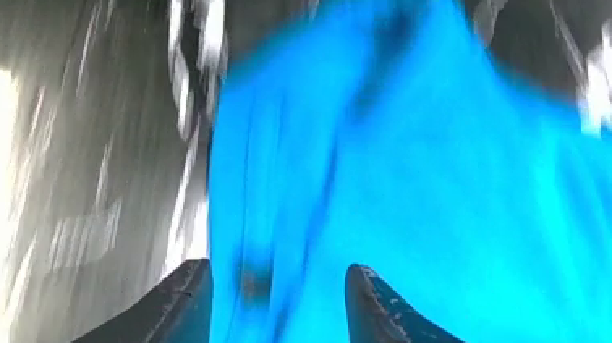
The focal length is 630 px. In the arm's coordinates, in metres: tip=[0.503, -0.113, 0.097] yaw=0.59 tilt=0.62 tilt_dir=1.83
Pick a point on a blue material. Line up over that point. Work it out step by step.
Blue material: pixel (604, 266)
Spot straight below the gripper: (229, 189)
Offset right in the picture ≈ 0.156 m
Offset up in the picture ≈ -0.039 m
Picture right, in the arm's axes = (cos(yaw), sin(yaw)) = (cos(0.59), sin(0.59)) = (0.831, 0.556)
Picture up, in the arm's axes = (-sin(yaw), cos(yaw)) = (-0.556, 0.831)
Move = offset right × picture right + offset up × picture up = 0.156 × (0.831, 0.556) + (-0.039) × (-0.556, 0.831) = (0.151, 0.054) m
Goal = tip + move = (0.503, -0.113) + (0.151, 0.054) = (0.654, -0.059) m
Length of the move = √(0.151² + 0.054²) = 0.160 m
Lined up to begin with (within 0.02 m)? 0.160 ≥ 0.02, so no
